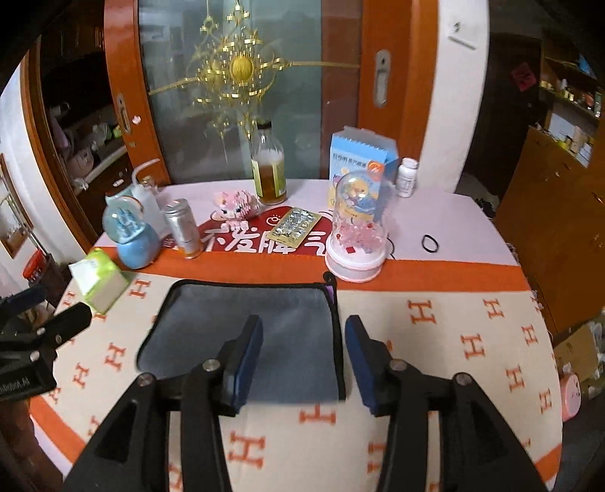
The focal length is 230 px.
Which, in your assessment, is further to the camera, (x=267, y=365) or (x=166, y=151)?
(x=166, y=151)

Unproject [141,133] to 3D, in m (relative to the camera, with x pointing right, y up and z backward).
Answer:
(-0.518, 0.406, -0.523)

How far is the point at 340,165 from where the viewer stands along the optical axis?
437mm

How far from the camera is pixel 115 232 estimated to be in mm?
356

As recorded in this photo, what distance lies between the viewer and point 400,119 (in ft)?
1.59

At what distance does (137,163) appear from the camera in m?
0.62

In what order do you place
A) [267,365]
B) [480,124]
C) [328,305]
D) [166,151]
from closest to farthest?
[267,365] < [328,305] < [166,151] < [480,124]

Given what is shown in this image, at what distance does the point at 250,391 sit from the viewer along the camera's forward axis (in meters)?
0.25

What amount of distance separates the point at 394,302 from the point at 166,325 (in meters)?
0.37

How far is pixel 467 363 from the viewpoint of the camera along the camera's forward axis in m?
0.27

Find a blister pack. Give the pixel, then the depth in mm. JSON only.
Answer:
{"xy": [297, 227], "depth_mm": 474}

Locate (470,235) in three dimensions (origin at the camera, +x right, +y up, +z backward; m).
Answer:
(0.417, 0.061, -0.466)

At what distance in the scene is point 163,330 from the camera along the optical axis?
0.30 metres

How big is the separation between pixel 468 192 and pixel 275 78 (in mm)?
2547

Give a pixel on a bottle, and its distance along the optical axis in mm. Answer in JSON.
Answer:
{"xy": [269, 170], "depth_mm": 471}

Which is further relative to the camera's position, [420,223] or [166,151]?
[166,151]

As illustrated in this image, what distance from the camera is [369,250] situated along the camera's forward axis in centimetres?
36.1

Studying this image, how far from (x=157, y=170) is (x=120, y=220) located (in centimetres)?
38.2

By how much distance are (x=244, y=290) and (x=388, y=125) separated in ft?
1.76

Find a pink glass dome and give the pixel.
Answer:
[357,231]
